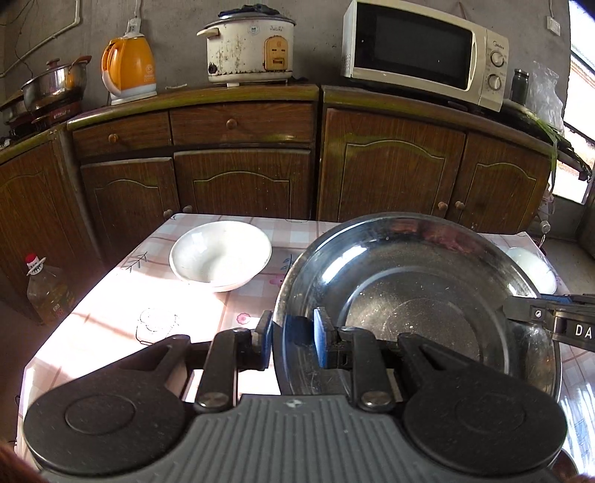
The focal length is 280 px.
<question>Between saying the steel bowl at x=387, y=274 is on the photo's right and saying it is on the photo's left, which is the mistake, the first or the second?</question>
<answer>The second.</answer>
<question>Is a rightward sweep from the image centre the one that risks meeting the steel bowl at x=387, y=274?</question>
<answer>Yes.</answer>
